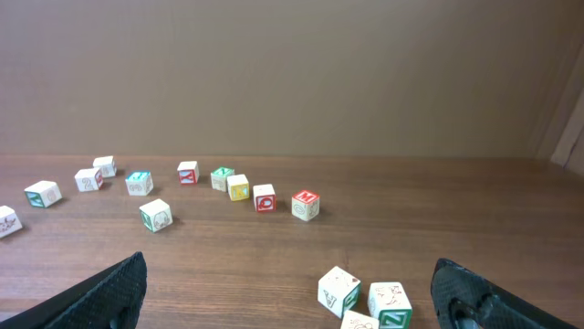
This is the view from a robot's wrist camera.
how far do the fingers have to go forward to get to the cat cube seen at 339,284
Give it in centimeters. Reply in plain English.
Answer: The gripper's remaining advance to be level with the cat cube seen at 339,284 is 14.3 centimeters.
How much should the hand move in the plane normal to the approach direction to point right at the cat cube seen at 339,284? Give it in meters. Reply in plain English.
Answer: The sideways and vertical offset from the gripper's axis to the cat cube seen at 339,284 is 0.049 meters right and 0.157 meters down.
